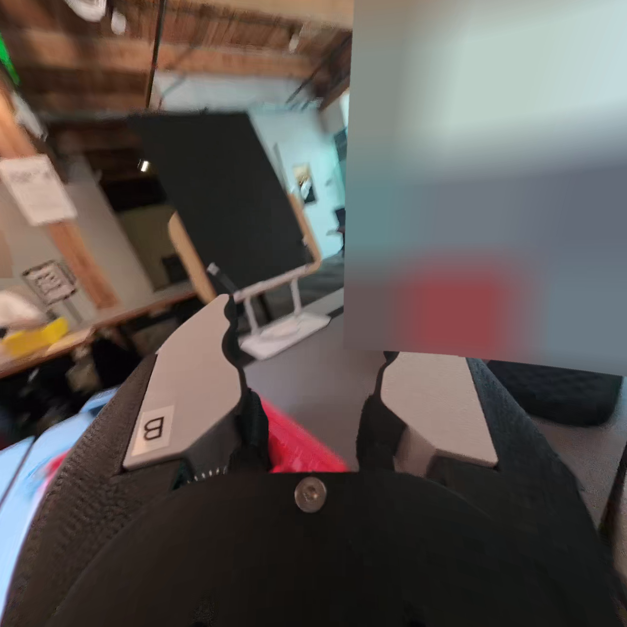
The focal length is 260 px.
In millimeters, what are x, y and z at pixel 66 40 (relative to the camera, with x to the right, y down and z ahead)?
(-2653, -2930, 2829)

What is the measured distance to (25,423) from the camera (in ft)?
3.877

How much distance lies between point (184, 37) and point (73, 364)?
4216 mm

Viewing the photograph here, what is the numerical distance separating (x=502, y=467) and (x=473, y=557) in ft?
0.074

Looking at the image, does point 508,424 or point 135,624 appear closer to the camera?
point 135,624

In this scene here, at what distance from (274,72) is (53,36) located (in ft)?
8.899

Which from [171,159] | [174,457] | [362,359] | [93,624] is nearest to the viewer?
[93,624]

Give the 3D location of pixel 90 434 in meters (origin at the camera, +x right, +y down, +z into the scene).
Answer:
(-0.054, 0.030, 0.064)

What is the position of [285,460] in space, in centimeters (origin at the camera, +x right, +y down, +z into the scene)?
(-3.2, 16.6, 29.6)

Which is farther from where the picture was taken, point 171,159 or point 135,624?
point 171,159

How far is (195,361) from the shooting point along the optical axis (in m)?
0.084

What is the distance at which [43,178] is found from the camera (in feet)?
6.490

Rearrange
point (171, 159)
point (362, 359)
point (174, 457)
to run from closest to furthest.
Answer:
1. point (174, 457)
2. point (362, 359)
3. point (171, 159)

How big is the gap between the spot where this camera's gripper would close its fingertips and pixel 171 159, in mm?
639

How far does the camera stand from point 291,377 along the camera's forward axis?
52.8 cm

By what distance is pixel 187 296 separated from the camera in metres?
1.684

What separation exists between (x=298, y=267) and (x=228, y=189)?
9.87 inches

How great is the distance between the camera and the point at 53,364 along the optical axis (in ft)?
4.642

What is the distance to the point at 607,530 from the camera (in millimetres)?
209

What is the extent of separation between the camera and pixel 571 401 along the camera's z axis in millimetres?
295

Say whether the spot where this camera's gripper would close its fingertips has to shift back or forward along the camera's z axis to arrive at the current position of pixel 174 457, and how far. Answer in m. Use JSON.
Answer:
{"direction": "back", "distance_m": 0.084}

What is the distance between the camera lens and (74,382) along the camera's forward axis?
8.038 ft

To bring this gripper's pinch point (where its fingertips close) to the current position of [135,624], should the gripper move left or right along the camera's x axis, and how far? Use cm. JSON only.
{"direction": "left", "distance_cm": 2.4}

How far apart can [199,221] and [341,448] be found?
1.792 feet

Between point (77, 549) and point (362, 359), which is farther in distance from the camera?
point (362, 359)

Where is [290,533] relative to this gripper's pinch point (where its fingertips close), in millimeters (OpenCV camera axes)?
(-3, 47, -99)

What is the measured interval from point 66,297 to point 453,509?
3179 millimetres
